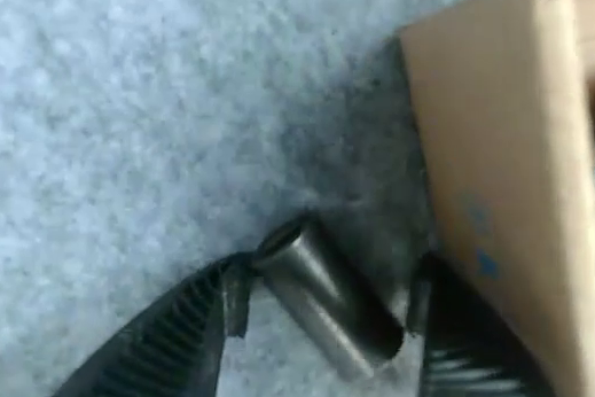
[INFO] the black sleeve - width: 1.6 centimetres
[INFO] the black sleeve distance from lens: 10.3 centimetres
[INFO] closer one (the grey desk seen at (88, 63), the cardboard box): the cardboard box
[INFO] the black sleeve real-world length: 3.4 centimetres
